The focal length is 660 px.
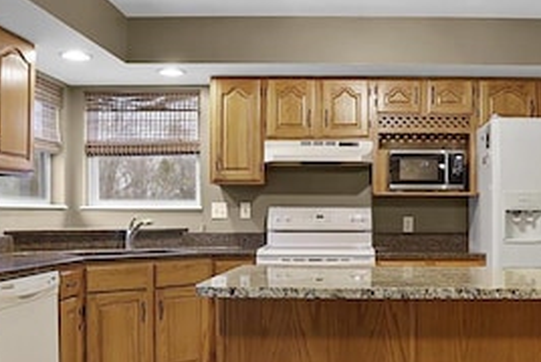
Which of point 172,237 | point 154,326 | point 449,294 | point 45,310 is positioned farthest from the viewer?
point 172,237

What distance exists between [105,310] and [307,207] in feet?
5.53

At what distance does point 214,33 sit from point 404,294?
2933mm

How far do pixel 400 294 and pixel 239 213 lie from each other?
3.10 meters

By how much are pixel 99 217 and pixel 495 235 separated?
295 cm

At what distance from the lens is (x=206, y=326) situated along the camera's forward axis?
4.43 metres

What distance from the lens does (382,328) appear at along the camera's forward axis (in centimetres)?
233

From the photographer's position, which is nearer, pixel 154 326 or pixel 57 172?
pixel 154 326

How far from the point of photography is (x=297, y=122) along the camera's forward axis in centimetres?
474

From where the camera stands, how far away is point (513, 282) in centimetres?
226

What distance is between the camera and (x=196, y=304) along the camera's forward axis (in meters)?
4.38

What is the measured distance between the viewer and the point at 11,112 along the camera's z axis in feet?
12.5

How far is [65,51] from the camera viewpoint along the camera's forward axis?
4294 mm

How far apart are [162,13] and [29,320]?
7.21ft

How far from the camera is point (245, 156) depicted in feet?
15.7

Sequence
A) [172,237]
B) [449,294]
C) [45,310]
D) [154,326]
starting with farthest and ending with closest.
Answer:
[172,237] > [154,326] > [45,310] > [449,294]

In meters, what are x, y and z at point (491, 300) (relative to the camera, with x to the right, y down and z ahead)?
(0.79, 0.42, 2.25)

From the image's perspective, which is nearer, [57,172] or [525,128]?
[525,128]

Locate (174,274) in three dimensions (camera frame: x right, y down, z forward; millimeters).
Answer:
(-598, 603, 4327)

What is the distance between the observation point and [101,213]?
5220 mm

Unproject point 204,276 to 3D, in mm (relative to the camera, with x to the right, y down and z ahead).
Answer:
(-421, 638, 4463)

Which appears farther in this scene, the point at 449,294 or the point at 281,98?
the point at 281,98

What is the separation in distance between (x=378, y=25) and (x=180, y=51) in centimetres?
133
